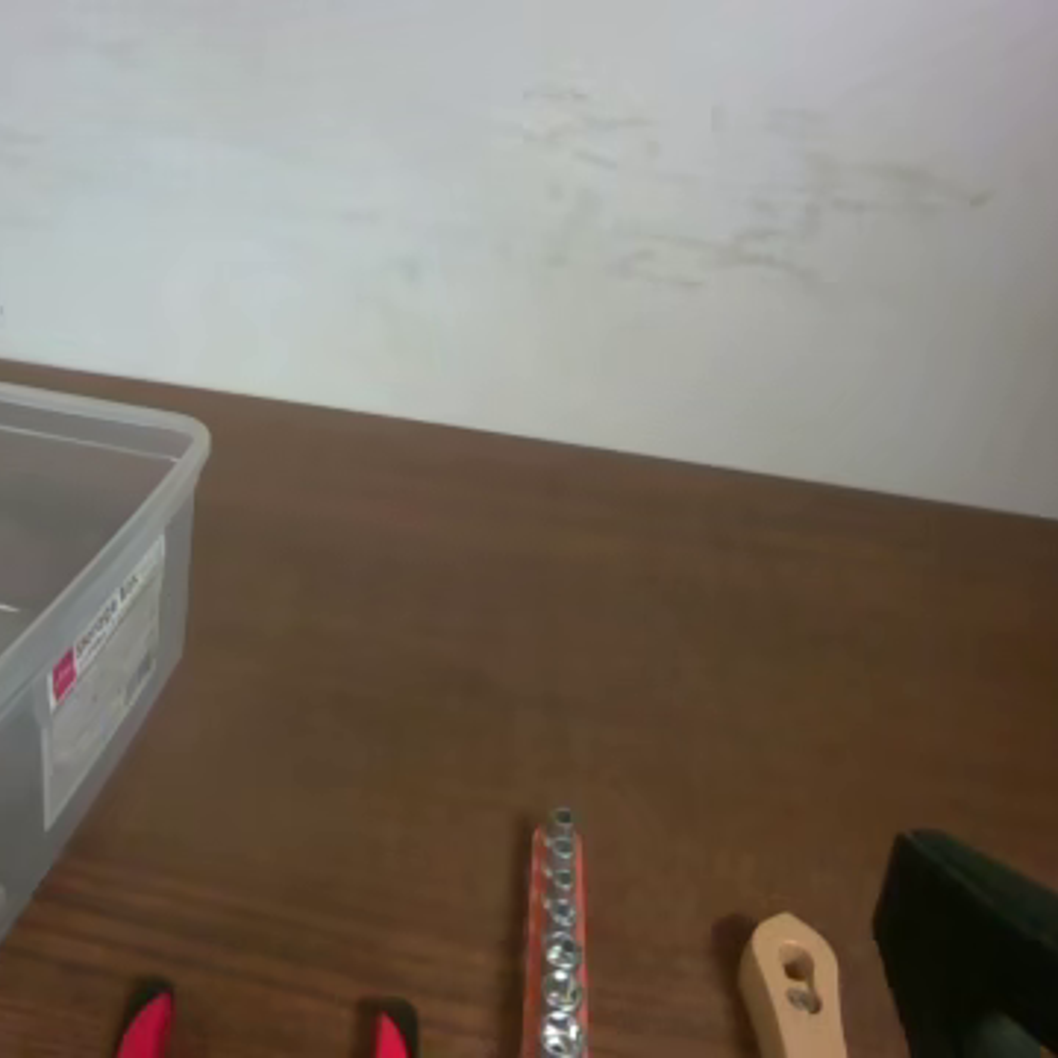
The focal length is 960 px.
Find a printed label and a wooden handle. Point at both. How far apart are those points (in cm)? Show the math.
Printed label: pixel (98, 674), depth ≈ 27.9 cm
Wooden handle: pixel (792, 971), depth ≈ 28.2 cm
Difference in the image plane ≈ 22.3 cm
Depth difference = 28.2 − 27.9 = 0.3 cm
Straight-line distance = √(difference in the image plane² + depth difference²) = √(22.3² + 0.3²) = 22.3 cm
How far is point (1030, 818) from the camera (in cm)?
36.5
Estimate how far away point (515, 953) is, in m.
0.288
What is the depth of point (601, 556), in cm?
50.2
